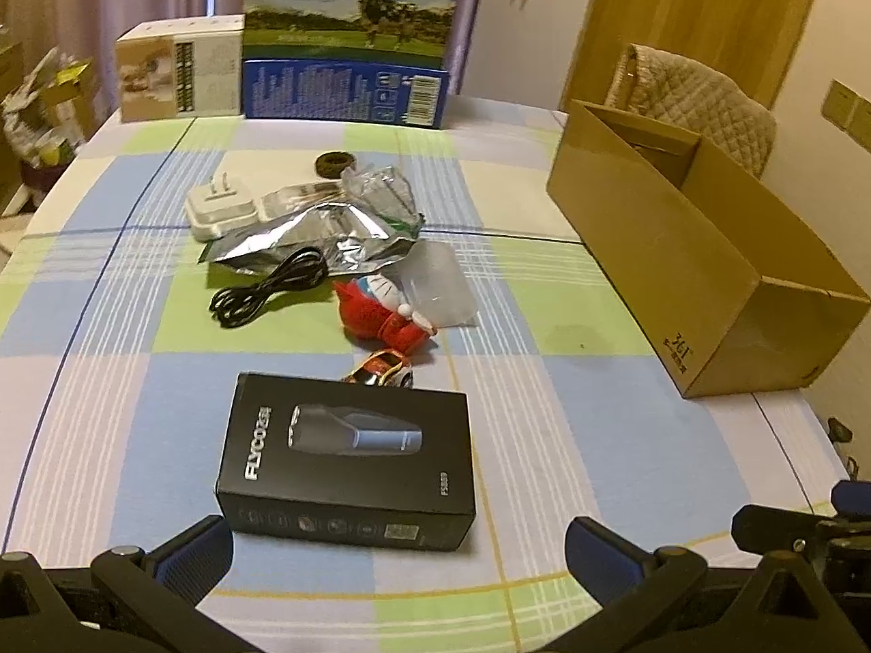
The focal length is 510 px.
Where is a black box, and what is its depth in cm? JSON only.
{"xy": [349, 459], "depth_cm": 25.1}
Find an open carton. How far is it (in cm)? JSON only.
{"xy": [696, 265], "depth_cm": 34.3}
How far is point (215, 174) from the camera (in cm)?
50.5
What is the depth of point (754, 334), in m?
0.326
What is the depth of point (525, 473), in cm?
31.4
